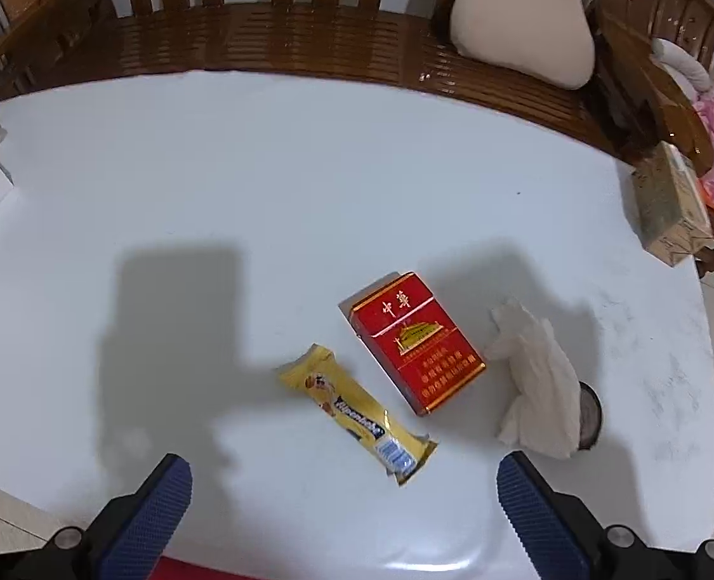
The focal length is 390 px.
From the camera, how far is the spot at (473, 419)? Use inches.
It's 10.3 in away.

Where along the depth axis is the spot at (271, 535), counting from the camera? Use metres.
I'd say 0.214 m.

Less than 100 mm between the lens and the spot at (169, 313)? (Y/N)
N

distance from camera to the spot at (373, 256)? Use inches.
It's roughly 12.1 in from the lens.

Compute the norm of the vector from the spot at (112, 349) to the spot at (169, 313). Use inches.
It's about 2.1 in.

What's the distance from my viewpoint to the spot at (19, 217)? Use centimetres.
It's roughly 28.9 cm from the lens.

